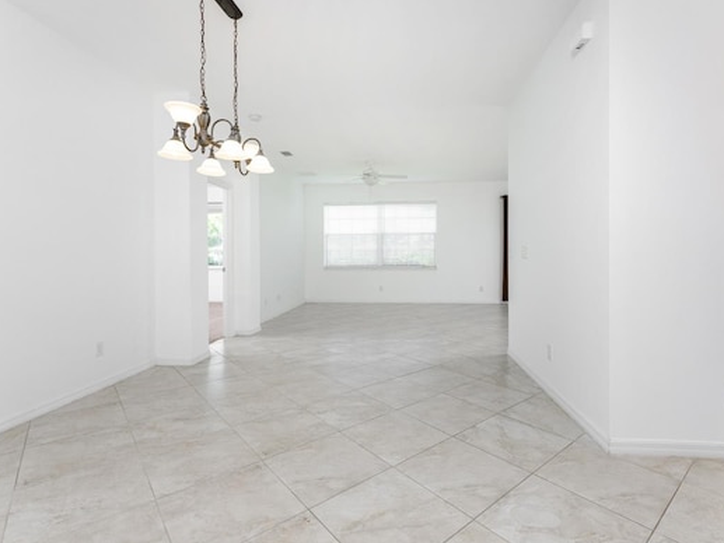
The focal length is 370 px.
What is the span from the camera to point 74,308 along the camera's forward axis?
9.31 feet

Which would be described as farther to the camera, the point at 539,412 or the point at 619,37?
the point at 539,412

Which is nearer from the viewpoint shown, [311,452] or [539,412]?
[311,452]

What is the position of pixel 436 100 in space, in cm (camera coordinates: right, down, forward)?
(75, -173, 370)

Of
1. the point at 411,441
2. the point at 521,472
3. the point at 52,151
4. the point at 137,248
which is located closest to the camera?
the point at 521,472

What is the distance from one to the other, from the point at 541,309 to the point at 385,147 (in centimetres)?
349

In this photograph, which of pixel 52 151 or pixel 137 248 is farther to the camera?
pixel 137 248

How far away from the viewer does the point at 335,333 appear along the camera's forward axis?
17.3 ft

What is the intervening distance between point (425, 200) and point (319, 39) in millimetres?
5803

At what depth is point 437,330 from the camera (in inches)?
213

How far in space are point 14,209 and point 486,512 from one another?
3240 millimetres

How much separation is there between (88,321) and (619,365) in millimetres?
3738

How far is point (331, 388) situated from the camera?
10.2 ft

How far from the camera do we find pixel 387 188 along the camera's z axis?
829 cm

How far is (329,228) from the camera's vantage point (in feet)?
27.7

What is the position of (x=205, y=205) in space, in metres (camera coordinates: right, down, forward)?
(-1.65, -0.70, 3.87)

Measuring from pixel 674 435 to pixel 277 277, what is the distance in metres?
5.85

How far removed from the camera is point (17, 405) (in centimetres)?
242

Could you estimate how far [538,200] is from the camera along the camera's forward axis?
9.93ft

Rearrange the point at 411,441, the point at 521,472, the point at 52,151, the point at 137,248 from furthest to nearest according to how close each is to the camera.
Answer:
the point at 137,248
the point at 52,151
the point at 411,441
the point at 521,472

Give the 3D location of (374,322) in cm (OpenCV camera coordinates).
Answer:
(21, 85, 611)

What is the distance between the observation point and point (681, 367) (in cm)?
197

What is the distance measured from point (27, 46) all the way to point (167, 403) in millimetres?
2643
